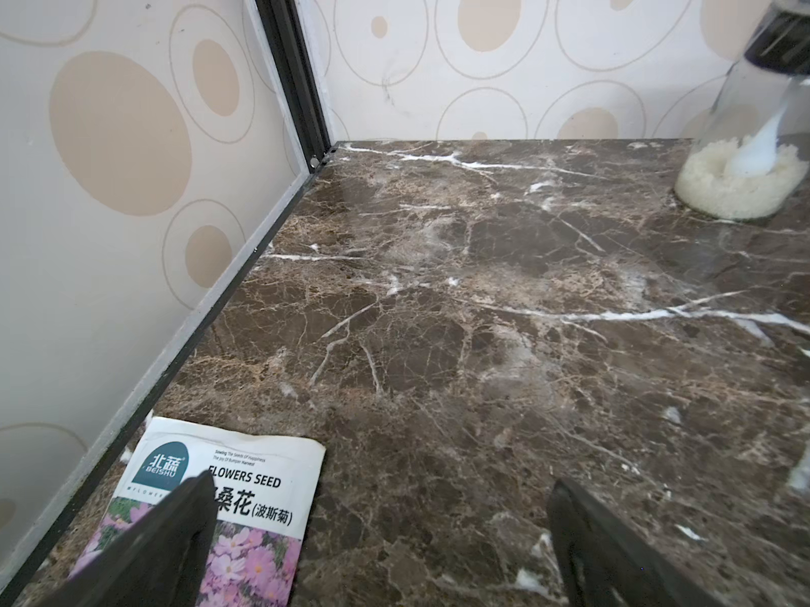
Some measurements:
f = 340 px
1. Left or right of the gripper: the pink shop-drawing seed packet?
left
